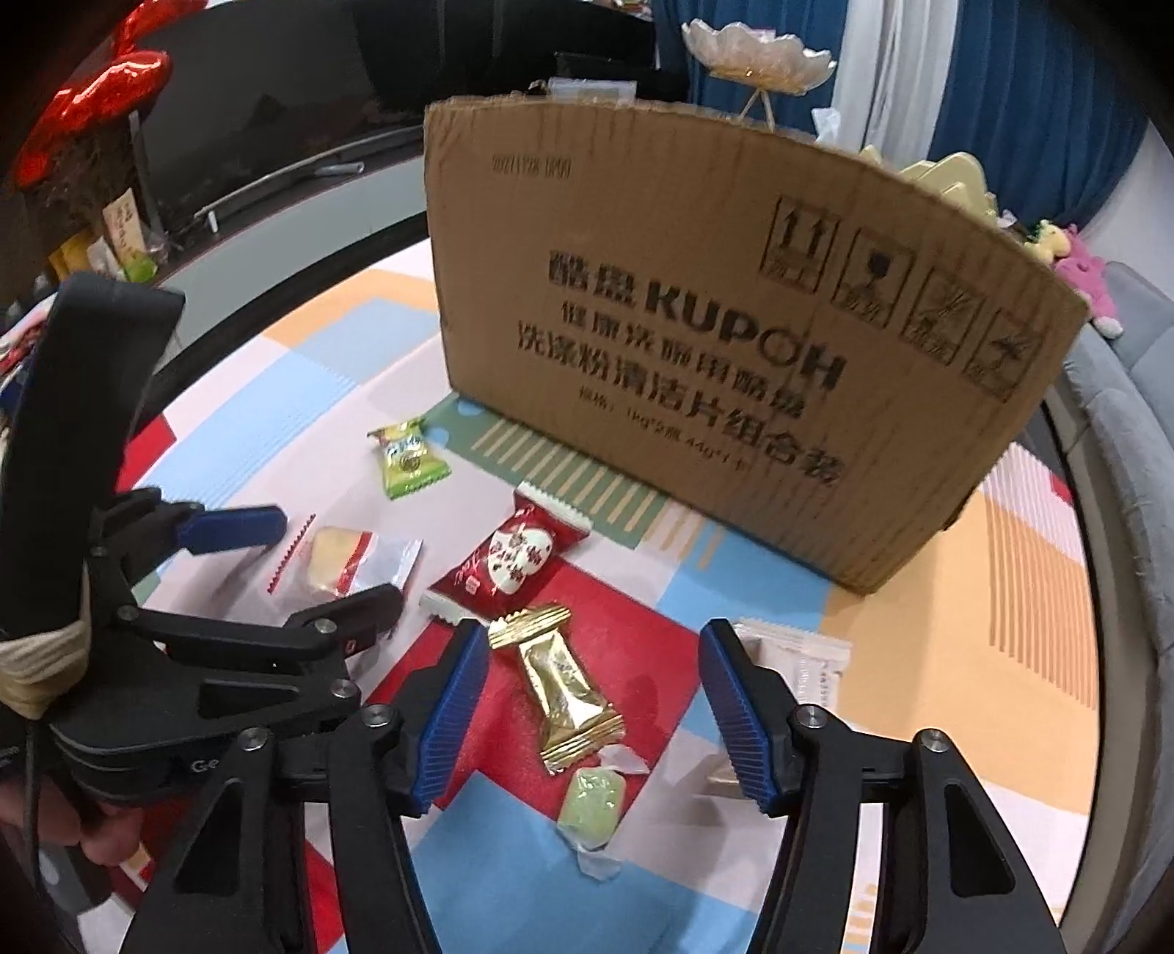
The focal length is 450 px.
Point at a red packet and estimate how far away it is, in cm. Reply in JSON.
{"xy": [503, 574], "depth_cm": 15.3}
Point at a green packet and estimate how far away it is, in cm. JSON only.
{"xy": [409, 465], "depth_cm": 19.4}
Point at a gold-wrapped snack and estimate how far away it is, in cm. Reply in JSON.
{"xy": [580, 723], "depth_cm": 13.2}
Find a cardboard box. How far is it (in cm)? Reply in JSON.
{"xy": [748, 319], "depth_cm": 11.9}
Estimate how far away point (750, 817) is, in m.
0.120
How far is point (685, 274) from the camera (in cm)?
11.9
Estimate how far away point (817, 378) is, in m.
0.118
